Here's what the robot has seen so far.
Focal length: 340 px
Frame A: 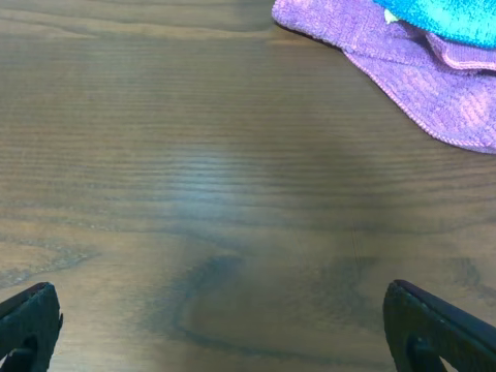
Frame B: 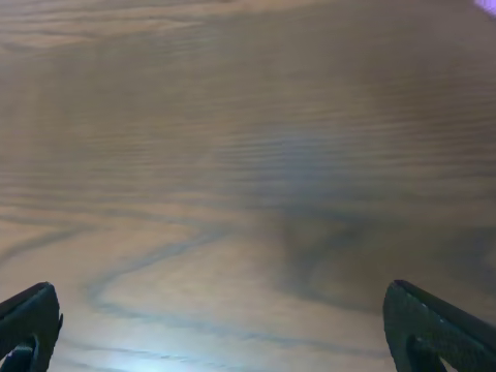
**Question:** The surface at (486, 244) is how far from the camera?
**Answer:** I'd say 20.2 cm.

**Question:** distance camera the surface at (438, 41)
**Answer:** Roughly 24.7 cm.

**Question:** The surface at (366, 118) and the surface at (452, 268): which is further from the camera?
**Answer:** The surface at (366, 118) is the more distant one.

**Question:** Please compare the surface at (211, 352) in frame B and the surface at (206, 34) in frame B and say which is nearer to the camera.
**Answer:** Closer: the surface at (211, 352) in frame B

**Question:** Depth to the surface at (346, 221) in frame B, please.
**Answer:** 21.5 cm from the camera.

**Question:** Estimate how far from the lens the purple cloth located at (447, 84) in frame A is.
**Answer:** 26.9 cm or so.

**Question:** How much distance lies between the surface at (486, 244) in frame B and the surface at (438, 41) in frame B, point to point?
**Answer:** Looks like 14.2 cm.

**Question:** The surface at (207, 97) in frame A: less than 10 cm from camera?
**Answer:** no

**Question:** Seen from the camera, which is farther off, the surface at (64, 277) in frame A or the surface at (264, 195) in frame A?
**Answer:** The surface at (264, 195) in frame A, by depth.

